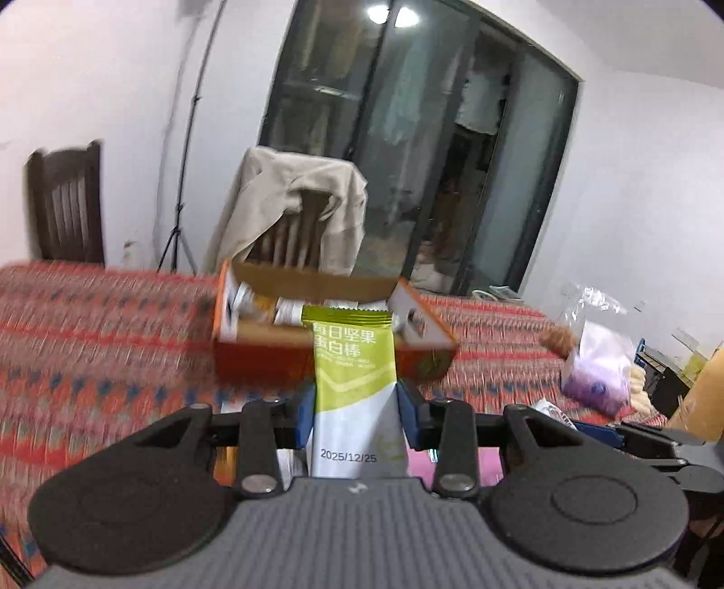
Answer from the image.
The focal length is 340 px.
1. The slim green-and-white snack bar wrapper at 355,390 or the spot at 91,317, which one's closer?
slim green-and-white snack bar wrapper
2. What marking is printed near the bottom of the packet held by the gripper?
A date reading 2025/12/25 is printed in dark characters on the white part.
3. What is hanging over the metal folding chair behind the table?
The chair looks wooden, not metal; a pale cloth hangs over it.
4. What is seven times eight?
Seven times eight is fifty-six.
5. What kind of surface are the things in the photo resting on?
They are on a table covered with a patterned cloth.
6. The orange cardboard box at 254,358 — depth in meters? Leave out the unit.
0.36
